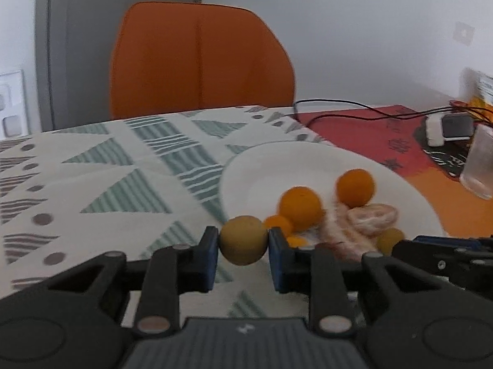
Operator: Is it true that the part of the patterned cloth seen at (6, 214) is anywhere but the right half of the image?
Robot: Yes
Operator: A helper must lay a rope straight from the camera to one object. Which requires the longest rope, the yellow-brown round fruit seen at (242, 244) or the small orange fruit seen at (300, 205)?
Robot: The small orange fruit
